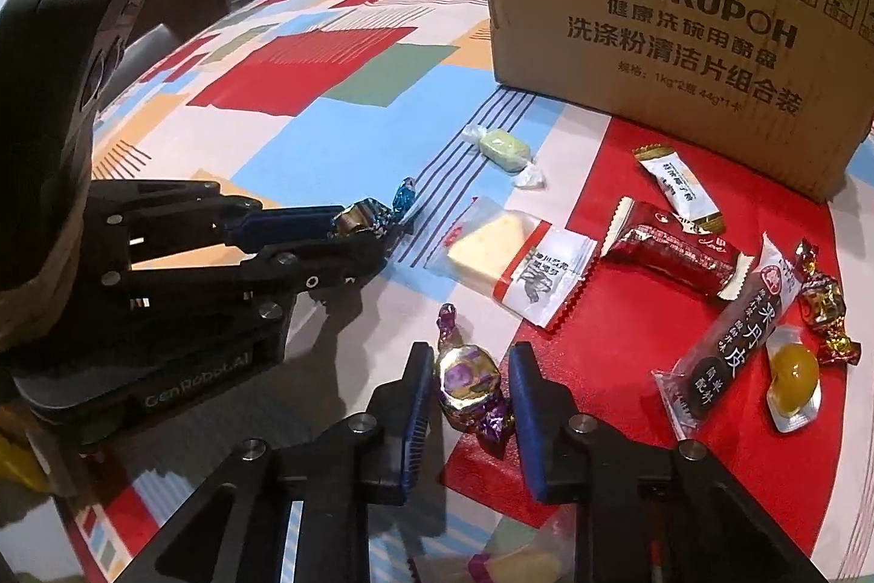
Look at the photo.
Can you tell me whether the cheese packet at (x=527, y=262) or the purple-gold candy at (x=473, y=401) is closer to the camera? Of the cheese packet at (x=527, y=262) and the purple-gold candy at (x=473, y=401), the one in front from the camera's view is the purple-gold candy.
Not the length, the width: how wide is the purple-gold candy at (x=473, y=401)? A grasp on the purple-gold candy at (x=473, y=401) requires a jaw opening of about 1.9 cm.
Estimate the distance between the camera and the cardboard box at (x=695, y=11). The picture puts the cardboard box at (x=695, y=11) at a depth of 12.5 cm.
